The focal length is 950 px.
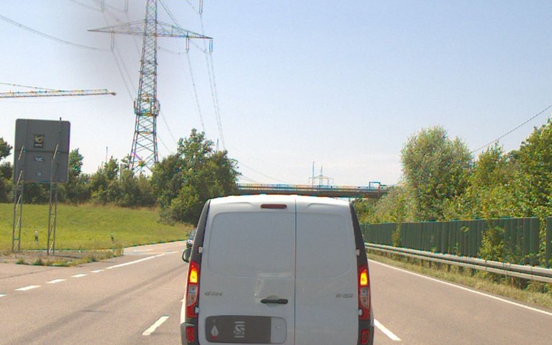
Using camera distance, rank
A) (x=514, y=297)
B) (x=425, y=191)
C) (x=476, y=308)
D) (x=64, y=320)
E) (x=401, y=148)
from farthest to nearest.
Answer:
(x=401, y=148), (x=425, y=191), (x=514, y=297), (x=476, y=308), (x=64, y=320)

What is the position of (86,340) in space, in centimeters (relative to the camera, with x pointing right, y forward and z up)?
(-251, 1243, -212)

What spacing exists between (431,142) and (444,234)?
65.3ft

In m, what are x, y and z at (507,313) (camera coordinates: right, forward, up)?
(4.42, 17.87, -2.57)

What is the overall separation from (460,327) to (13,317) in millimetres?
7268

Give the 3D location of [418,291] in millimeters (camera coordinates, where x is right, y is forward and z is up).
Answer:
(3637, 24010, -2894)

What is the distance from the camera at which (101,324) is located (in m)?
14.6

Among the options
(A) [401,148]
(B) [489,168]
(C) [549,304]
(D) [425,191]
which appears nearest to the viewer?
(C) [549,304]

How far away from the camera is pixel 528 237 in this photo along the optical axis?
25.2 m

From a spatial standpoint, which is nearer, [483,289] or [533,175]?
[483,289]

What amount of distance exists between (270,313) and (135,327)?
6.48 m

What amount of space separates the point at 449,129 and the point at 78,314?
140 ft

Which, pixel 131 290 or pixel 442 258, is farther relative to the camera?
pixel 442 258

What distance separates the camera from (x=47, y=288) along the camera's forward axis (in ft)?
72.5

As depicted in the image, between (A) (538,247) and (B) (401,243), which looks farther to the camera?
(B) (401,243)

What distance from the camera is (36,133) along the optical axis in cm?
4039

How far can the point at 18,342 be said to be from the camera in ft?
39.9

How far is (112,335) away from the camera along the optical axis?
1311 centimetres

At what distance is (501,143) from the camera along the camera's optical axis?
4645cm

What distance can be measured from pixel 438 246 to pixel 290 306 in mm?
30350

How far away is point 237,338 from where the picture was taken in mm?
8146

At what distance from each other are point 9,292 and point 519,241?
13.6 metres

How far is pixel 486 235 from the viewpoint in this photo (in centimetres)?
2983
